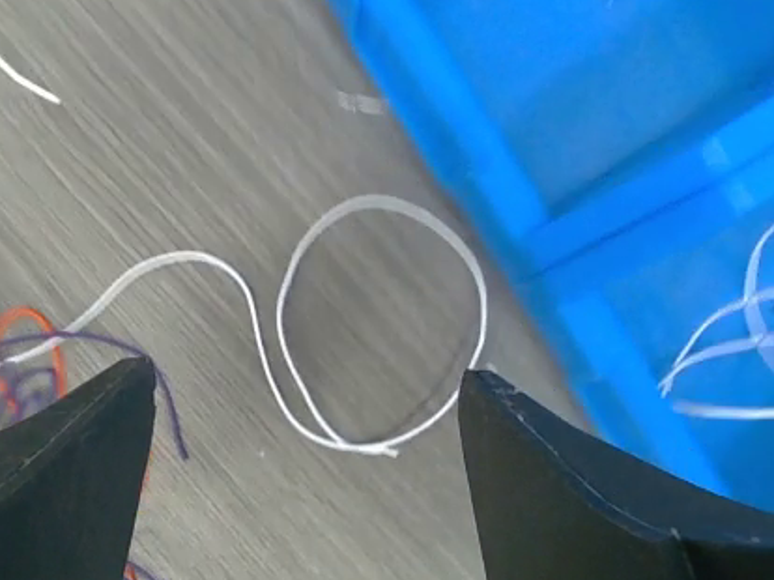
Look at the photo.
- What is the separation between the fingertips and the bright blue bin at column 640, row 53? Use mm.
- About 241 mm.
